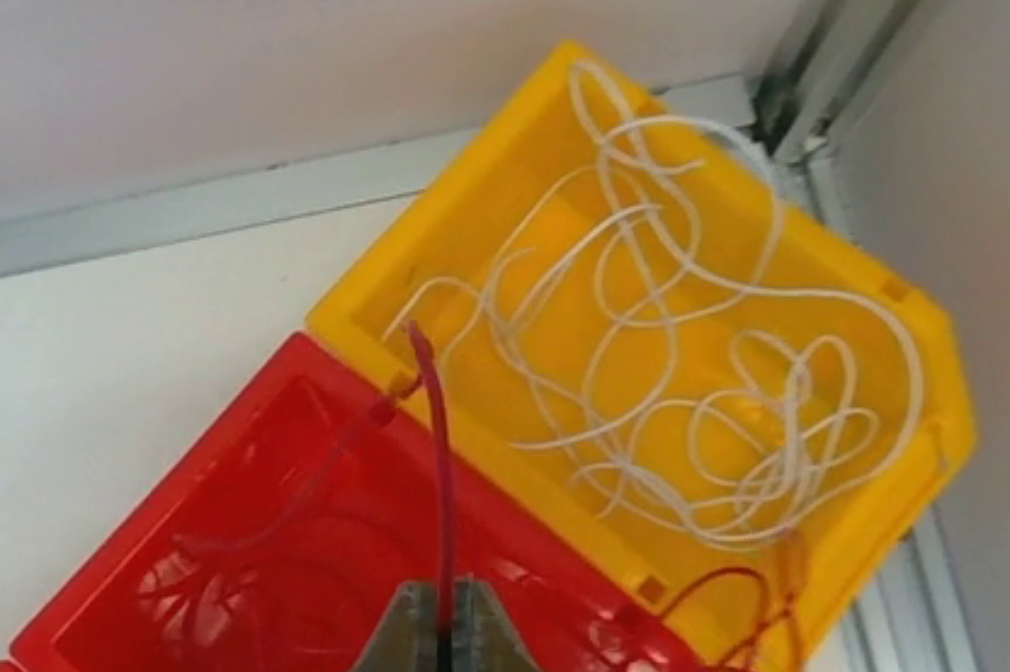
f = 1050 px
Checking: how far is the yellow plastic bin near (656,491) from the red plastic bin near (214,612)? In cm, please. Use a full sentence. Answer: The real-world distance between the yellow plastic bin near (656,491) and the red plastic bin near (214,612) is approximately 15.6 centimeters.
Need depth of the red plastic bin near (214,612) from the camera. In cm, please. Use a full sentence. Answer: Seen from the camera, the red plastic bin near (214,612) lies at a depth of 35.5 centimeters.
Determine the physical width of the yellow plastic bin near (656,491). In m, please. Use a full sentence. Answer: The physical width of the yellow plastic bin near (656,491) comes out to 0.112 meters.
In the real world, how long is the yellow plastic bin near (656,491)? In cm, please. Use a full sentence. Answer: Along its longest axis, the yellow plastic bin near (656,491) measures 18.1 centimeters.
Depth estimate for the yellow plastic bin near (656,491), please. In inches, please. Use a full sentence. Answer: In camera coordinates, the yellow plastic bin near (656,491) has a depth of 14.2 inches.
